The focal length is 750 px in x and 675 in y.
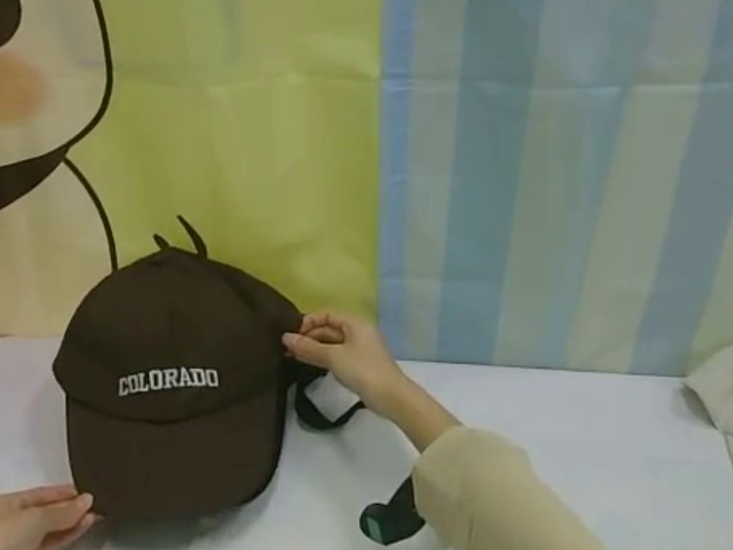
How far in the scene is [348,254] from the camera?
2.295ft

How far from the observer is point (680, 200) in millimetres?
650

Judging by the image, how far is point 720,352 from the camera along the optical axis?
0.72 m

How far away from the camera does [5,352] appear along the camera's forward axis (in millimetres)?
760

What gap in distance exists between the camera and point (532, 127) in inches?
23.66

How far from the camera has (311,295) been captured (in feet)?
2.40

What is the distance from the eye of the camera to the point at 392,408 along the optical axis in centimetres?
55.8

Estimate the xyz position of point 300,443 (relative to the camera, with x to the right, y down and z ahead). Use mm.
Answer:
(-58, 164, 672)

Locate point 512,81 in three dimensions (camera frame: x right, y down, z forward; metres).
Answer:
(0.113, -0.166, 0.579)

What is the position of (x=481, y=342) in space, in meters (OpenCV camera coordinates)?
(0.110, 0.072, 0.746)

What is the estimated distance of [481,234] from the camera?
66.8 cm

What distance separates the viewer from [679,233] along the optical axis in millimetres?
671
